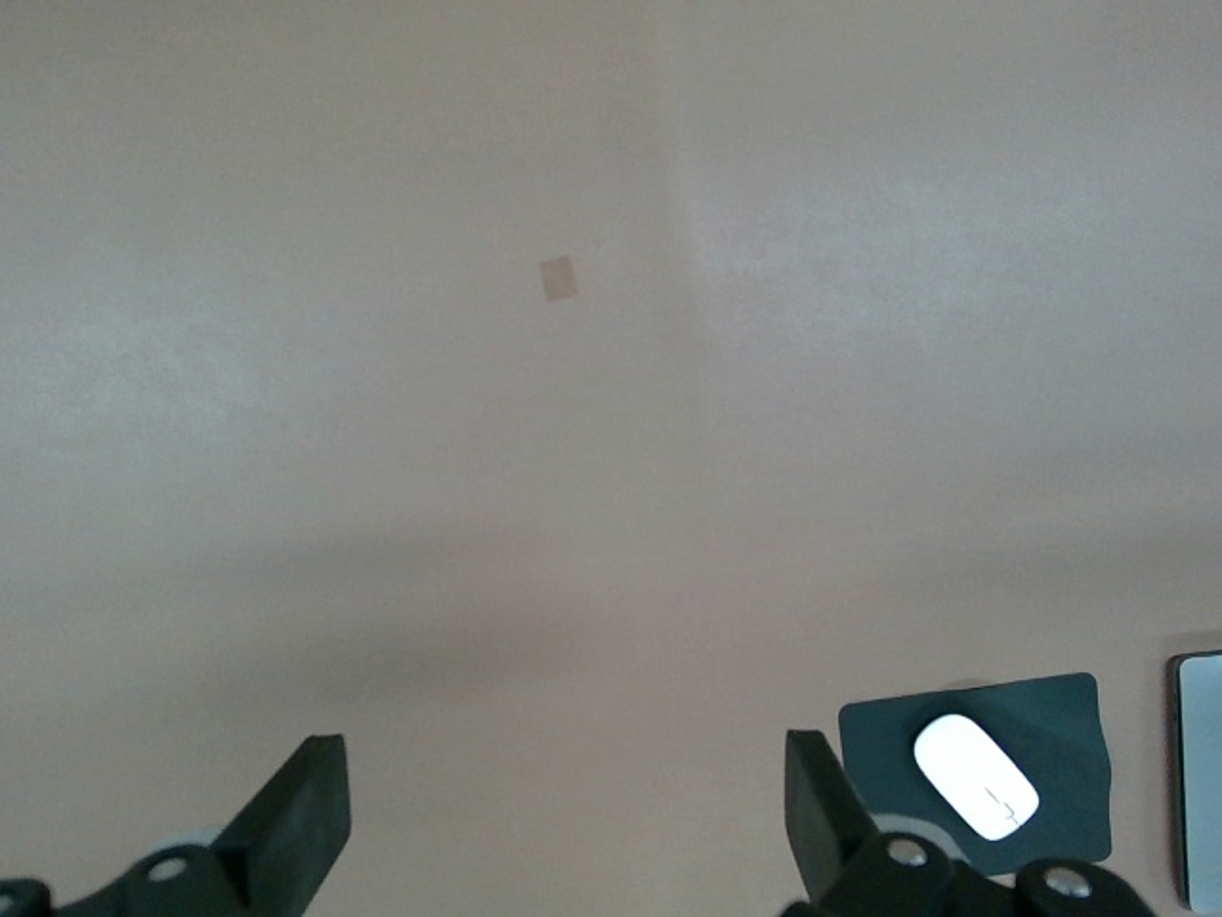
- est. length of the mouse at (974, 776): 0.106m
